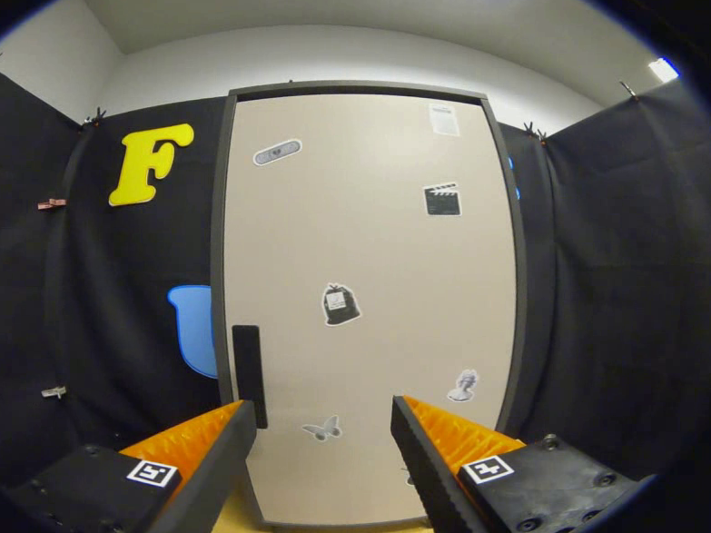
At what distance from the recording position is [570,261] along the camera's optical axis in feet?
3.089

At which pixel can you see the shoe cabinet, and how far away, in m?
[371, 301], 0.378 m

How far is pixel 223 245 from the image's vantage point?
360 mm

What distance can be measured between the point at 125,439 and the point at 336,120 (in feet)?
3.861

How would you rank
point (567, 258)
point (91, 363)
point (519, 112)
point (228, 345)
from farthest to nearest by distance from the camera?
1. point (519, 112)
2. point (567, 258)
3. point (91, 363)
4. point (228, 345)

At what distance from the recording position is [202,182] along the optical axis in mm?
774

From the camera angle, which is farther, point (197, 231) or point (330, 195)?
point (197, 231)

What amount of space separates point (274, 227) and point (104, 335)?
0.751m

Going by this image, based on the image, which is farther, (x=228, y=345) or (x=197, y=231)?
(x=197, y=231)

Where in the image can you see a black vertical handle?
[248,376]

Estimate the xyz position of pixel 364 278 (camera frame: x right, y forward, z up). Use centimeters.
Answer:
(1.2, 37.9, -1.7)

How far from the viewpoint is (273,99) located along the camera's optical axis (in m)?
0.388

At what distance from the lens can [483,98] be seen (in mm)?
423

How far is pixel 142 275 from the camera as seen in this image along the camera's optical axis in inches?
27.77

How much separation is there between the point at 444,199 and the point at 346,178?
0.463ft

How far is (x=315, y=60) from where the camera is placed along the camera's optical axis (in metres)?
0.987

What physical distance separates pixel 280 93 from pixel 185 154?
0.568 metres

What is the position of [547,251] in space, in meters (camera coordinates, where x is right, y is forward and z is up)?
(0.789, 1.041, 0.074)

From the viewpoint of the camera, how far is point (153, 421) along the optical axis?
0.642 m
